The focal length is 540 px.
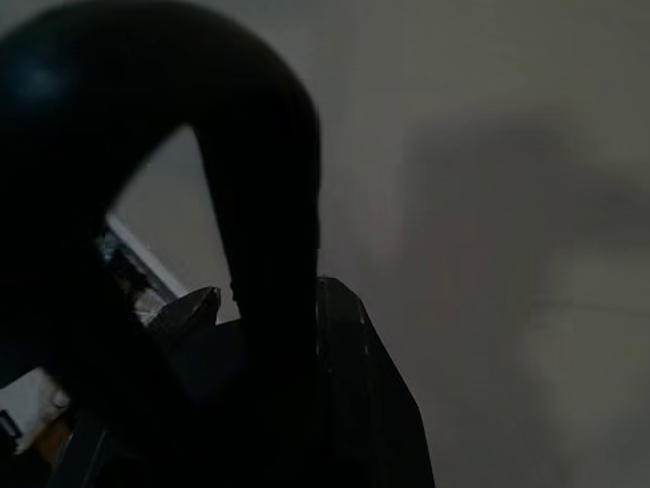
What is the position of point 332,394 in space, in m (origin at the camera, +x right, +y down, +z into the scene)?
(0.001, 0.019, 0.070)

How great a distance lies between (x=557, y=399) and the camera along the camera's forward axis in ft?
0.670

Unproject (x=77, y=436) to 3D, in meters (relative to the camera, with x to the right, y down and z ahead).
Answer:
(-0.031, 0.024, 0.067)

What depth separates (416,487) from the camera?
6.2 centimetres

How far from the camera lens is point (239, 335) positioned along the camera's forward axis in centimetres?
7.7

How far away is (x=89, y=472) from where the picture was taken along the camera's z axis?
0.063 meters

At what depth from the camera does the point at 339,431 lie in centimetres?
6.6

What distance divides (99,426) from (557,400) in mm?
185

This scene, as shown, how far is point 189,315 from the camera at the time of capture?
0.296 ft

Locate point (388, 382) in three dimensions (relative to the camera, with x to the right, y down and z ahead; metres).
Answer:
(0.008, 0.018, 0.072)

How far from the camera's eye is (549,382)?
203mm

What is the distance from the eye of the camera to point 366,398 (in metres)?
0.069

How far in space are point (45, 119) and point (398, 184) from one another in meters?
0.169

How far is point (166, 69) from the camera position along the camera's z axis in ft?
0.147
